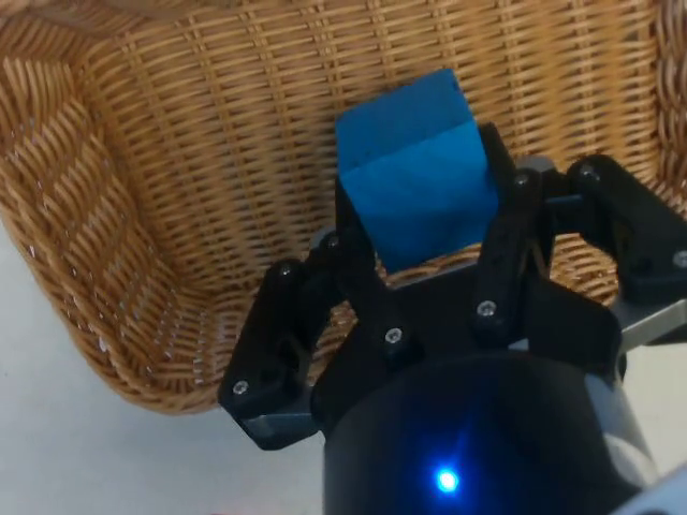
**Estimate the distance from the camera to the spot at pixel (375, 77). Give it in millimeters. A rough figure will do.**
approx. 277 millimetres

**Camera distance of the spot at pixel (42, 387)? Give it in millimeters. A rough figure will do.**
approx. 377 millimetres

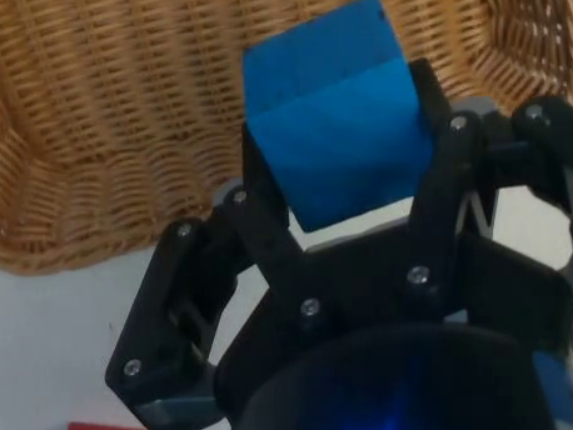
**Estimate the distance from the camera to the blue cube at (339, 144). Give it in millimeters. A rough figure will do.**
approx. 200 millimetres

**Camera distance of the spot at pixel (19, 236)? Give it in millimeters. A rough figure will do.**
approx. 356 millimetres

